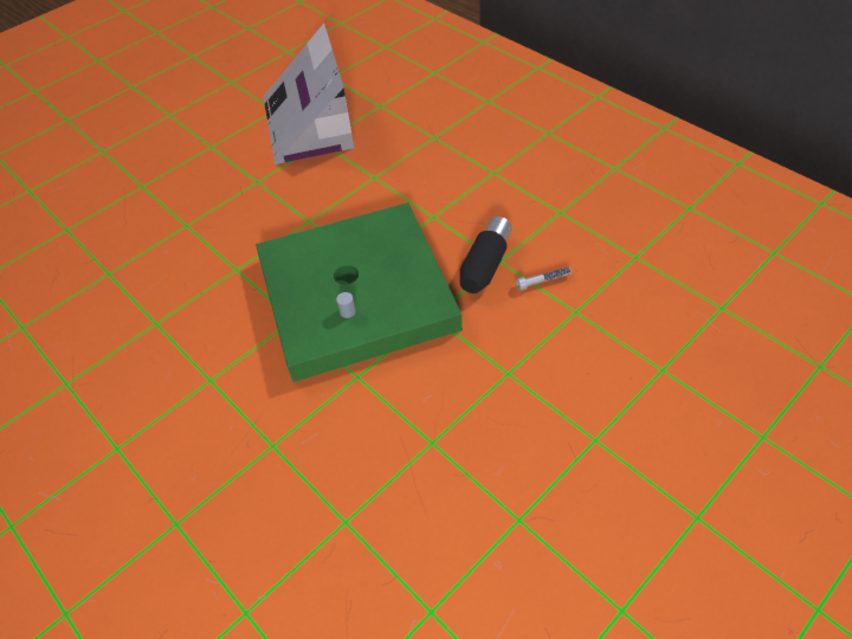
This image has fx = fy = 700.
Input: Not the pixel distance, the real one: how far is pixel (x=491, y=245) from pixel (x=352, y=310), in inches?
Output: 3
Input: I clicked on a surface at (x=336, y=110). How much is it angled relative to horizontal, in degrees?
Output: 90
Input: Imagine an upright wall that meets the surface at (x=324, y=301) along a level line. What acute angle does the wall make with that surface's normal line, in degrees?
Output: 0
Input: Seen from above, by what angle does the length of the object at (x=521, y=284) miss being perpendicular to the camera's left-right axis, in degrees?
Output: 77
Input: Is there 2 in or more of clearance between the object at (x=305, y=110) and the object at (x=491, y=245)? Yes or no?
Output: yes
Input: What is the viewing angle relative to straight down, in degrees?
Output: 38
